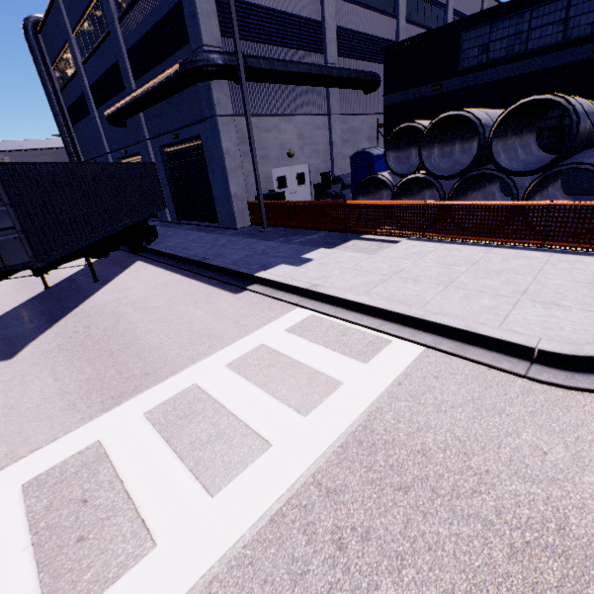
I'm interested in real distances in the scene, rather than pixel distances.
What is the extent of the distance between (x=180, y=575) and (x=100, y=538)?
95 centimetres

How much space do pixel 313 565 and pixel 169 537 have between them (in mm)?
1353

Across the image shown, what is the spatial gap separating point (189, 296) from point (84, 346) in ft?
8.93

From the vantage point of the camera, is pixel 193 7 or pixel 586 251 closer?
pixel 586 251

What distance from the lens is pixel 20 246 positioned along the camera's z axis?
740 cm

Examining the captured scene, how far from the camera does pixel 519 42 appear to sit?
13.6 metres

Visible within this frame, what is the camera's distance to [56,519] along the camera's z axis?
3.17m

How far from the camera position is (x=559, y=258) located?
7.34m

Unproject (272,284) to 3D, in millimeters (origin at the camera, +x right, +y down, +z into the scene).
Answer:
(-650, -332, 8204)

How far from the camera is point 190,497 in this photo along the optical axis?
3.24 metres

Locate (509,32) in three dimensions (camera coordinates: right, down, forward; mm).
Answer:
(9044, -11290, 13660)

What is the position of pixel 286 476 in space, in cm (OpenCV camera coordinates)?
(-12, 190, 335)

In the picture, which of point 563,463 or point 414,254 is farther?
point 414,254

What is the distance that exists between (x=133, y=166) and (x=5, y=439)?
13067 mm

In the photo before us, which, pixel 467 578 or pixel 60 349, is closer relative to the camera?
pixel 467 578

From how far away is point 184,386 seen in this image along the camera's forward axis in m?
4.92

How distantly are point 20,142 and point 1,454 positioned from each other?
2566 inches

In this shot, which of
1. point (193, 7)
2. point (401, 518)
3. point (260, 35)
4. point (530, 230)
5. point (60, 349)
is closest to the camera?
point (401, 518)

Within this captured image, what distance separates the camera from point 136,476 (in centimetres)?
353

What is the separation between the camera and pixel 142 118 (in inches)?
740

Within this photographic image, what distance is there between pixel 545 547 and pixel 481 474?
2.15ft

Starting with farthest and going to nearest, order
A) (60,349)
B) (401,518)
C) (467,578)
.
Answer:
1. (60,349)
2. (401,518)
3. (467,578)

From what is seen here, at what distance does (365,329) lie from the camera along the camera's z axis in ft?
19.4
